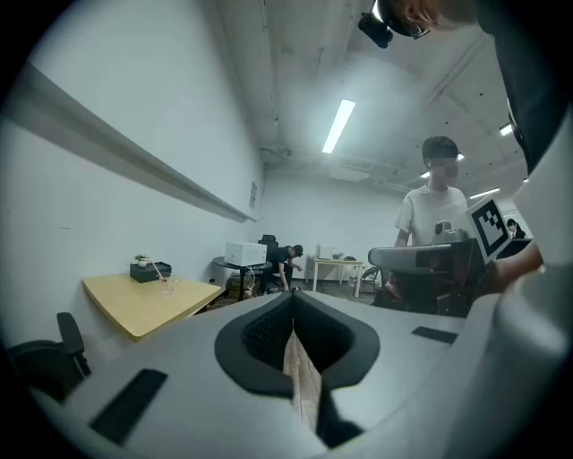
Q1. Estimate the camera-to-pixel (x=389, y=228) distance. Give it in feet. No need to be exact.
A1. 12

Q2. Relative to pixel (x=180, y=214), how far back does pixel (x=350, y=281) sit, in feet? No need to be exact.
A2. 7

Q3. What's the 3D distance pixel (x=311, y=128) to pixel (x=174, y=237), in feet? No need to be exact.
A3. 9

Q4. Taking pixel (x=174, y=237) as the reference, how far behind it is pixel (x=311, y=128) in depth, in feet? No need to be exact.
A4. 4

